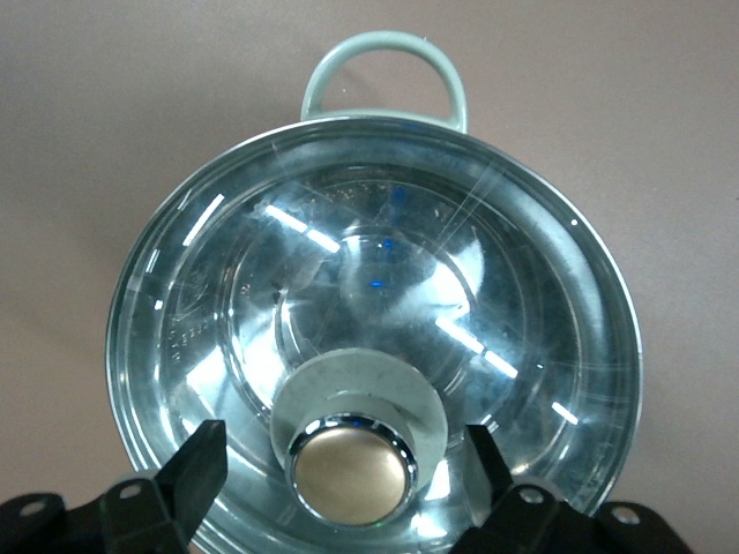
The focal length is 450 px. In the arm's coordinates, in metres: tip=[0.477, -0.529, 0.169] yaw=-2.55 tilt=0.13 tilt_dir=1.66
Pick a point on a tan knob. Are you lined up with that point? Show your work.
Tan knob: pixel (350, 471)
Where the gripper would land: (345, 451)
Error right in the picture ≈ 0.004 m
Error up in the picture ≈ 0.002 m
Picture right, in the arm's axes = (cos(yaw), sin(yaw)) = (cos(-2.55), sin(-2.55)) = (-0.830, -0.558)
Picture up, in the arm's axes = (-sin(yaw), cos(yaw)) = (0.558, -0.830)
Move = error right · picture right + error up · picture up = 0.004 · (-0.830, -0.558) + 0.002 · (0.558, -0.830) = (-0.002, -0.004) m
Goal = tip + move = (0.477, -0.529) + (-0.002, -0.004) = (0.475, -0.533) m
Length of the move = √((-0.002)² + (-0.004)²) = 0.004 m
Lined up (within 0.02 m)? 0.004 < 0.02, so yes
